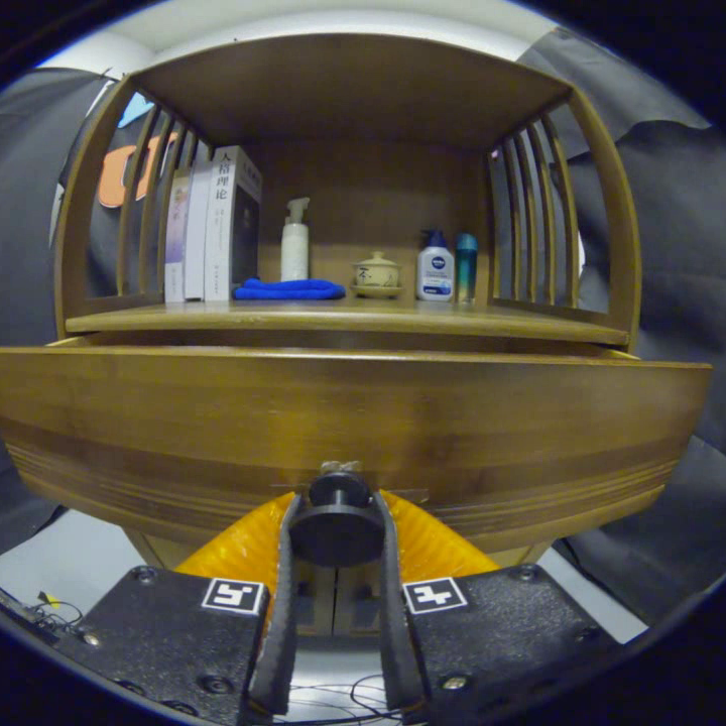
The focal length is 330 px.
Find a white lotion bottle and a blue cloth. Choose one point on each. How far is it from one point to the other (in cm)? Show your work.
White lotion bottle: at (294, 245), depth ≈ 49.4 cm
Blue cloth: at (298, 288), depth ≈ 42.6 cm
Offset in the image plane ≈ 10.9 cm
Depth offset = 49.4 - 42.6 = 6.8 cm
Distance = √(offset in the image plane² + depth offset²) = √(10.9² + 6.8²) = 12.8 cm
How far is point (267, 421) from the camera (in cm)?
13.7
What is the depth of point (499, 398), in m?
0.134
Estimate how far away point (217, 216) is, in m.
0.380
